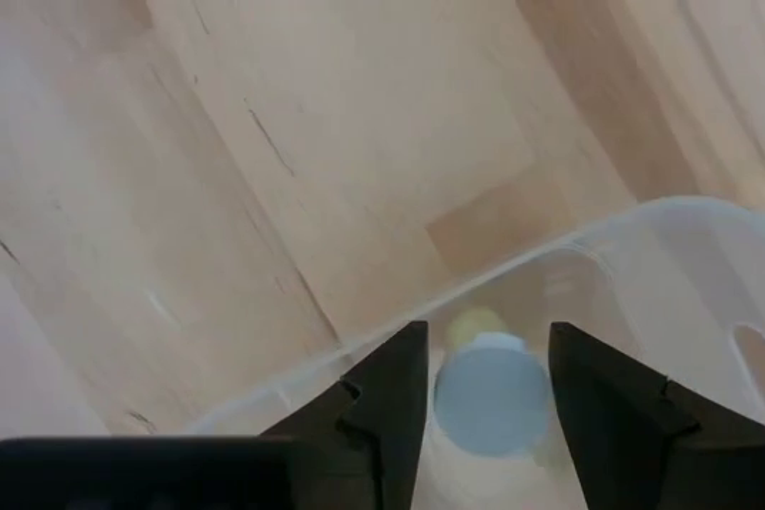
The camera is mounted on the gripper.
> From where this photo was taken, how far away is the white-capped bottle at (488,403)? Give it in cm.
9.7
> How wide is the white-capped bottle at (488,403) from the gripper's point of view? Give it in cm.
2.4
